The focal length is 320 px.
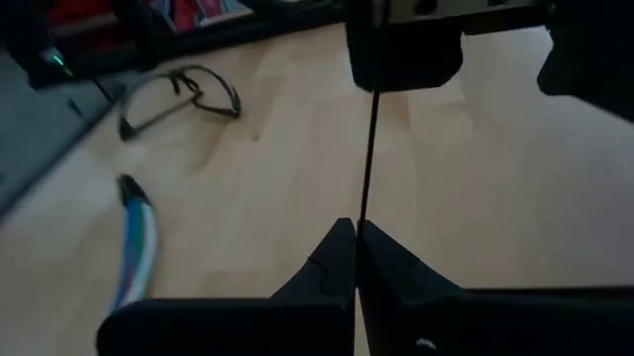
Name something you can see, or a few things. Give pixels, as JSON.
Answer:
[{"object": "ziptie", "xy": [369, 148]}]

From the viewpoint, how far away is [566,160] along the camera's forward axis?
0.634ft

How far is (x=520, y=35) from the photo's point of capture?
12.11 inches

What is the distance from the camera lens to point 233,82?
39.2 cm

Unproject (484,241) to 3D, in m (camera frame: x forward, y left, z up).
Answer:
(0.172, -0.090, -0.033)

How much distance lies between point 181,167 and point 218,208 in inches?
2.96

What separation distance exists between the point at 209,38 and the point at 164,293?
414 mm

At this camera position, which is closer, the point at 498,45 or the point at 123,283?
the point at 123,283

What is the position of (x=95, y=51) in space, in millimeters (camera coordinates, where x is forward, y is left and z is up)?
(571, 398, 230)

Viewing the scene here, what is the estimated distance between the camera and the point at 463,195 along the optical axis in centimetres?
19.6

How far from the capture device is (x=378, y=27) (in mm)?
99

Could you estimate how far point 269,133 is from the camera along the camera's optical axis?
292 millimetres

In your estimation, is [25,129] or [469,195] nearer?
[469,195]

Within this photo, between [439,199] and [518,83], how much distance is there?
0.455 feet

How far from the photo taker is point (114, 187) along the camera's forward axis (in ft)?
0.963

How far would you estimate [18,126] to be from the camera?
2230 mm

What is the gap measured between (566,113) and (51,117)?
2.884m

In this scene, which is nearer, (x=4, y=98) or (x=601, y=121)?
(x=601, y=121)
